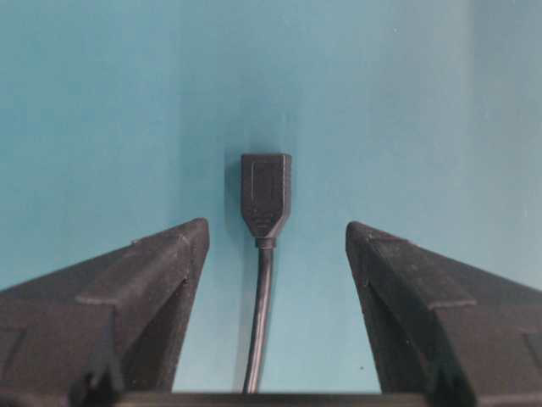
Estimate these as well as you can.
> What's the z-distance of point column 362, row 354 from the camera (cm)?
20.5
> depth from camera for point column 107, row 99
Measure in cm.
20.4
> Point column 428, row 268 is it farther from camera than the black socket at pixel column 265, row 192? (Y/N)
N
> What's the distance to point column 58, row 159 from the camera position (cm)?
20.5
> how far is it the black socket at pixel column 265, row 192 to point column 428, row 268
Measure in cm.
9.9
